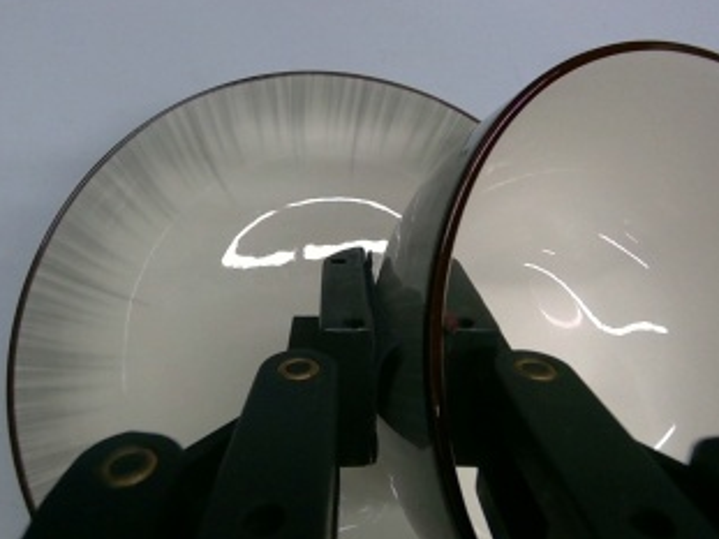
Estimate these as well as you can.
* **direct distance the surface at column 153, row 151–the plate at column 172, row 276:** 5.6 cm.
* **deeper of the surface at column 262, row 403 and the surface at column 183, row 308:** The surface at column 183, row 308.
* **distance the surface at column 165, row 227 to the surface at column 183, row 308:** 3.8 cm.
* **the plate at column 172, row 276 z distance from camera:** 22.2 cm.
* **estimated depth of the surface at column 278, row 193:** 24.3 cm.
